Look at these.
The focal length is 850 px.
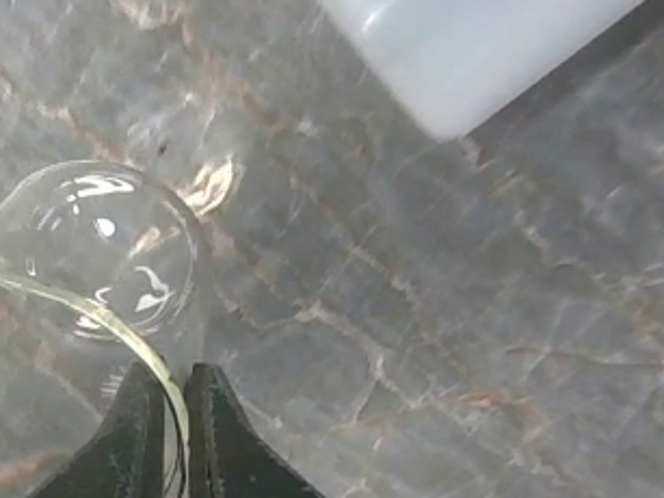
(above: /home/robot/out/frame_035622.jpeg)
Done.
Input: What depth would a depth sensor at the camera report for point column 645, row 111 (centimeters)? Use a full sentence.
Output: The distance from the camera to point column 645, row 111 is 23.3 centimeters.
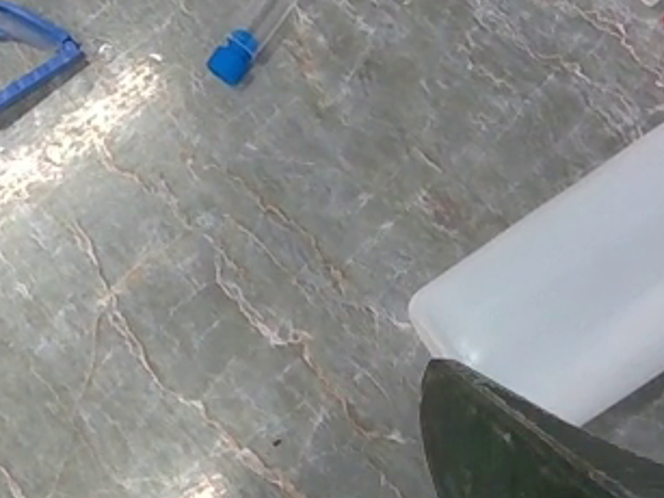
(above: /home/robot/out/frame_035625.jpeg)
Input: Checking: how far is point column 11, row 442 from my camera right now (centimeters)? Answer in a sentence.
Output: The camera's distance to point column 11, row 442 comes out to 29.2 centimeters.
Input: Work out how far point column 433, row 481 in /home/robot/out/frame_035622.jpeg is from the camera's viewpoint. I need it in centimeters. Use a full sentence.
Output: Point column 433, row 481 in /home/robot/out/frame_035622.jpeg has a depth from the camera of 26.8 centimeters.
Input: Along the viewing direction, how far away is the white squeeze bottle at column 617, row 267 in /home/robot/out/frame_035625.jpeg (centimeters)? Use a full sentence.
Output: The z-distance from the camera to the white squeeze bottle at column 617, row 267 in /home/robot/out/frame_035625.jpeg is 25.0 centimeters.
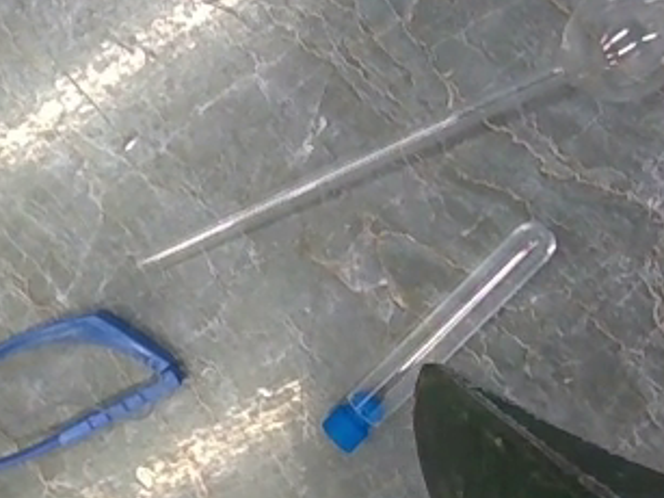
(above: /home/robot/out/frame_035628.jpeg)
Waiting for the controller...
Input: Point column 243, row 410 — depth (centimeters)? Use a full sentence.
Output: The z-distance from the camera to point column 243, row 410 is 27.1 centimeters.
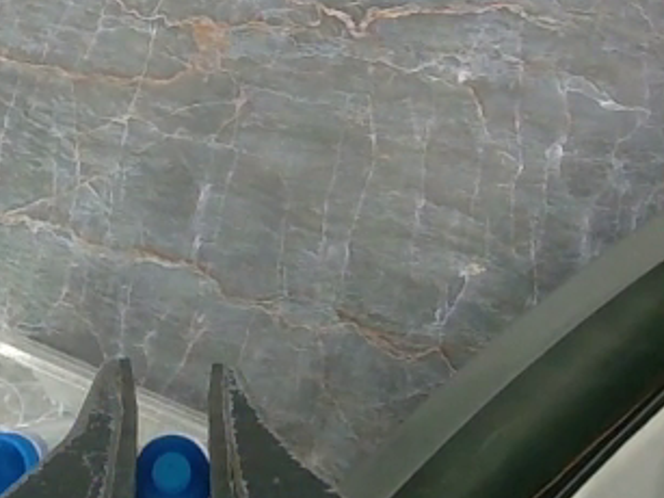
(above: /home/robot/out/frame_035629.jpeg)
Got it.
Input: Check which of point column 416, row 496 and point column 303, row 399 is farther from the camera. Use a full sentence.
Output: Between point column 416, row 496 and point column 303, row 399, the object deeper in the scene is point column 303, row 399.
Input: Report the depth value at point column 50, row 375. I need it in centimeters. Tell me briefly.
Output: Point column 50, row 375 is at a depth of 23.5 centimeters.
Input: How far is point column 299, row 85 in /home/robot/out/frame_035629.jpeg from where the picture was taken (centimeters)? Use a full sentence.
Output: Measured from the camera, point column 299, row 85 in /home/robot/out/frame_035629.jpeg is 25.8 centimeters away.
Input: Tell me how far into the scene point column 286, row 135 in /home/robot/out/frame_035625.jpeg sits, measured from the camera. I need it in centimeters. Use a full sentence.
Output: Point column 286, row 135 in /home/robot/out/frame_035625.jpeg appears at a camera distance of 30.0 centimeters.
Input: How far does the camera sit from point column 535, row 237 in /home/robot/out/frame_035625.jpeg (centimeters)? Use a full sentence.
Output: Seen from the camera, point column 535, row 237 in /home/robot/out/frame_035625.jpeg lies at a depth of 25.9 centimeters.
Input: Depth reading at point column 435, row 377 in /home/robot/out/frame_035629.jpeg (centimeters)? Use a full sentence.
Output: Measured from the camera, point column 435, row 377 in /home/robot/out/frame_035629.jpeg is 24.8 centimeters away.
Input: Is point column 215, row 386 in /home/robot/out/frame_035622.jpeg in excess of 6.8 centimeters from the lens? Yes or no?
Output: Yes.
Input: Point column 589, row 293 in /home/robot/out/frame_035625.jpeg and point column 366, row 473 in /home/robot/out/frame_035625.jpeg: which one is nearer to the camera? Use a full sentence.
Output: Depth-wise, of point column 589, row 293 in /home/robot/out/frame_035625.jpeg and point column 366, row 473 in /home/robot/out/frame_035625.jpeg, the nearer is point column 589, row 293 in /home/robot/out/frame_035625.jpeg.
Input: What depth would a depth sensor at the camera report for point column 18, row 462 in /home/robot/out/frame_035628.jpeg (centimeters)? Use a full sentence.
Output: Measured from the camera, point column 18, row 462 in /home/robot/out/frame_035628.jpeg is 27.6 centimeters away.
